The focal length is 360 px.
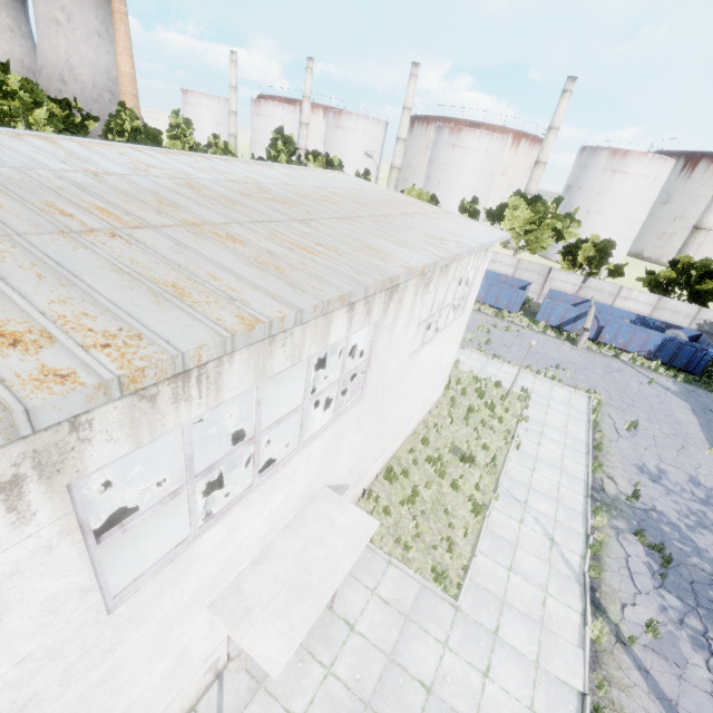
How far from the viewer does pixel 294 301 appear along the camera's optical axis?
420 centimetres

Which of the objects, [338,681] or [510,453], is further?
[510,453]

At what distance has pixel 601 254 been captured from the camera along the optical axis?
3459 cm

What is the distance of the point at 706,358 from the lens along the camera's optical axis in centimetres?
2562

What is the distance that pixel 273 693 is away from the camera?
7293 millimetres

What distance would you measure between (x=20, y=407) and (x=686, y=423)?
27.4 meters

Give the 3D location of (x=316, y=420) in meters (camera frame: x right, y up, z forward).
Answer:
(-1.63, -2.65, 14.73)

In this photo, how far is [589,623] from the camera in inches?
372

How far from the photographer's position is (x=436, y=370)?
14.2 metres

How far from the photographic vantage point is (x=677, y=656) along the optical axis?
909 centimetres

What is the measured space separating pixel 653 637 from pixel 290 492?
425 inches

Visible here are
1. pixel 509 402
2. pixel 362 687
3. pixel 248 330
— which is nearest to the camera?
pixel 248 330

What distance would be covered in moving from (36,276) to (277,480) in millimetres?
4384

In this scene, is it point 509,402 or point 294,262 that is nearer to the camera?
point 294,262

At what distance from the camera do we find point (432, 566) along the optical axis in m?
9.96

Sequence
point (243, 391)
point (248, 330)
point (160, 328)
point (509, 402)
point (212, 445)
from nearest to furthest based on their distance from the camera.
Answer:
1. point (160, 328)
2. point (248, 330)
3. point (243, 391)
4. point (212, 445)
5. point (509, 402)

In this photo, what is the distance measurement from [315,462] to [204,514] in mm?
5239

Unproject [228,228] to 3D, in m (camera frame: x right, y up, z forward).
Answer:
(-2.07, 2.07, 5.78)

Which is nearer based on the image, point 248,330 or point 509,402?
point 248,330

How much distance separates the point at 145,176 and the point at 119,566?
905 cm

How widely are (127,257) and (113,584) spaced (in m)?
8.44

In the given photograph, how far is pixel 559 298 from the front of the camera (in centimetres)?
3300

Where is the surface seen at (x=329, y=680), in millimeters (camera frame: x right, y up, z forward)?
(-584, -6926, 7629)
